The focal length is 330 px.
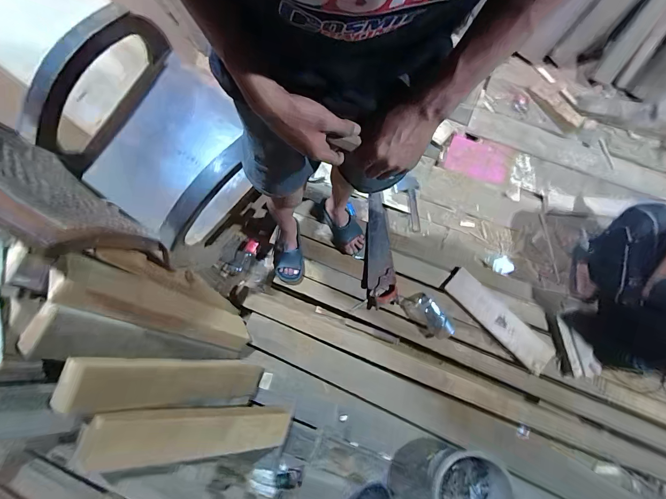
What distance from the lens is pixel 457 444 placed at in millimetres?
1160

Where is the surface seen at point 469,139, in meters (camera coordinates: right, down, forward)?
(0.677, -0.540, 1.623)

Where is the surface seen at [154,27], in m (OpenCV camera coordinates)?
(-0.577, -0.719, 1.072)

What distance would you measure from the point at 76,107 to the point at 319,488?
1573 millimetres

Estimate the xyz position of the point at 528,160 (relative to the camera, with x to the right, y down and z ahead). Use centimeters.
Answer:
(94.9, -43.2, 159.2)

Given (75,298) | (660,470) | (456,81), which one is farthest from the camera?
(660,470)

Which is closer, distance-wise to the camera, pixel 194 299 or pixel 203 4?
pixel 203 4

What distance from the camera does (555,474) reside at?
133.0 cm

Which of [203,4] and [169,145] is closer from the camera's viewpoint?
[203,4]

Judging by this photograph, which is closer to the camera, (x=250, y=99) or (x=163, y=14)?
(x=250, y=99)

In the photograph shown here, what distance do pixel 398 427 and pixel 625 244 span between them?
106.4cm

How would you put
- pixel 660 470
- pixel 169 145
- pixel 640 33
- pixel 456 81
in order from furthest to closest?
pixel 640 33 > pixel 660 470 > pixel 169 145 > pixel 456 81

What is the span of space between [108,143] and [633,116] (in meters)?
2.279

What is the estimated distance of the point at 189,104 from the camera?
1082mm

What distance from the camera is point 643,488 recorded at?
1237 mm

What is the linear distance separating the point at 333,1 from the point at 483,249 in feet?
4.612

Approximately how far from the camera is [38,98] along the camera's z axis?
860 mm

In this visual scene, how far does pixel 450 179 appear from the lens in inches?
61.26

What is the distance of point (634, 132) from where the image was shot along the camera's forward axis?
5.287 ft

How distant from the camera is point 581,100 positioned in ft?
5.355

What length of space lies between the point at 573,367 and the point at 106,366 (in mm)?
1526

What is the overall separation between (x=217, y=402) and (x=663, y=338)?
1461 mm

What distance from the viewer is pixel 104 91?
1176 mm
